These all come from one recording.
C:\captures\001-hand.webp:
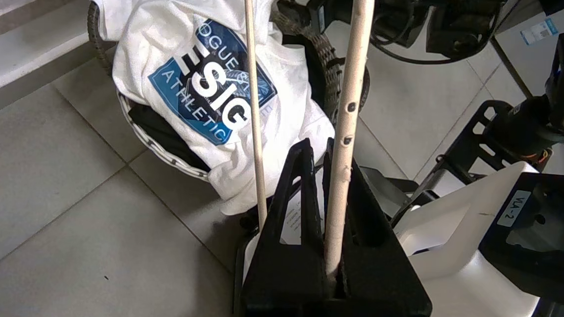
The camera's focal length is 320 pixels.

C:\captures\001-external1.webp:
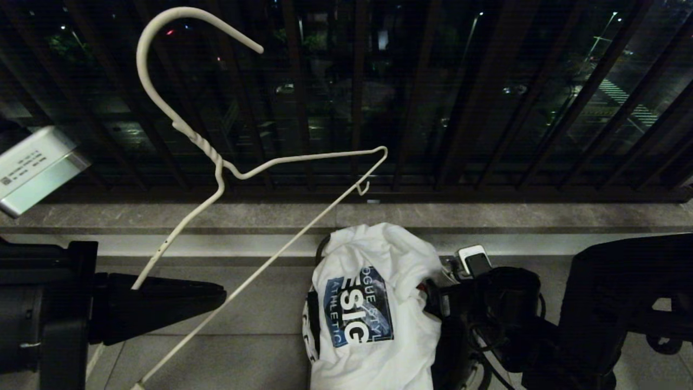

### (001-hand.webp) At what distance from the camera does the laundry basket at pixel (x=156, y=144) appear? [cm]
47.4

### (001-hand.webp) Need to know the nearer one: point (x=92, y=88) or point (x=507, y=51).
point (x=92, y=88)

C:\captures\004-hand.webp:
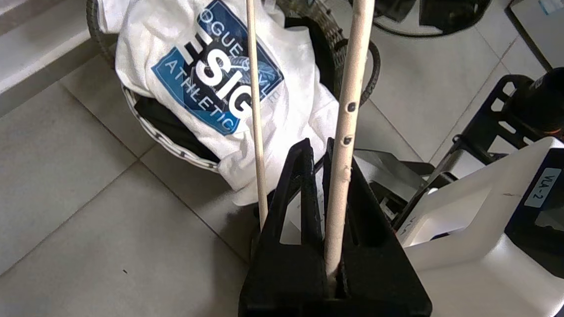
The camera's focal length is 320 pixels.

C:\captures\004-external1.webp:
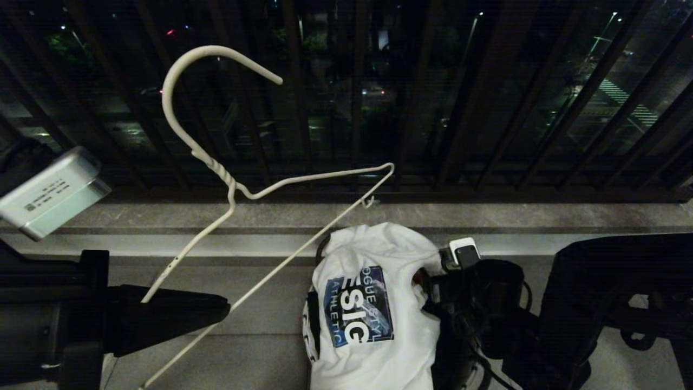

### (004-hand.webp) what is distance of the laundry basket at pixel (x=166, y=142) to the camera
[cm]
46.4

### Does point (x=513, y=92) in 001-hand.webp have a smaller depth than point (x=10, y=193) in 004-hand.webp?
no

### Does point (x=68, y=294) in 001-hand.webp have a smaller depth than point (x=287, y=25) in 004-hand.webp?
no

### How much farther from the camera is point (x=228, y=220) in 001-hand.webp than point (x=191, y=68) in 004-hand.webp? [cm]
40.8

